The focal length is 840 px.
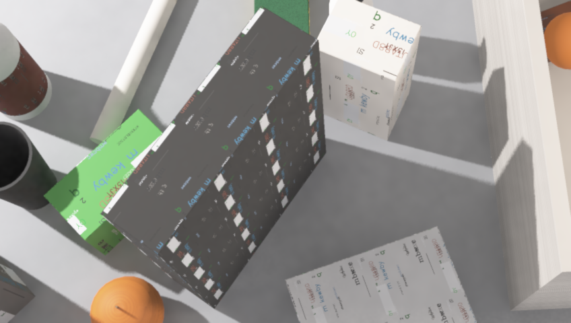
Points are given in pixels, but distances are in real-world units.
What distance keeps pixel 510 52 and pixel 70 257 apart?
0.509 metres

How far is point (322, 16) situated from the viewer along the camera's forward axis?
3.246ft

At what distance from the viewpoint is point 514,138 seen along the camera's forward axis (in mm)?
805

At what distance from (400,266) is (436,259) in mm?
37

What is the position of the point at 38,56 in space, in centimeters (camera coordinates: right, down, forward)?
(-29.2, -12.5, 99.8)

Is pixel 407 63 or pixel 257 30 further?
pixel 407 63

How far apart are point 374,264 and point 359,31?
0.755 feet

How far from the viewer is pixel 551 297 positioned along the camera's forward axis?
0.789 m

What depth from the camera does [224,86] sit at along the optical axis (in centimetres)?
66.1

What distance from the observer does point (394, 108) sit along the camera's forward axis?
86.8cm

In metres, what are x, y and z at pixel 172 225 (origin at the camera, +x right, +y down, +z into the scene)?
(-0.084, 0.048, 0.629)

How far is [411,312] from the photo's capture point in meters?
0.820

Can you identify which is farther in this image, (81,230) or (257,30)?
(81,230)

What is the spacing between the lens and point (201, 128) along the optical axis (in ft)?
2.138

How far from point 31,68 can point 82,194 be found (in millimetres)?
163

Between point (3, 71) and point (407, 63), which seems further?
point (3, 71)

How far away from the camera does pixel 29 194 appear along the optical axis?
878 millimetres
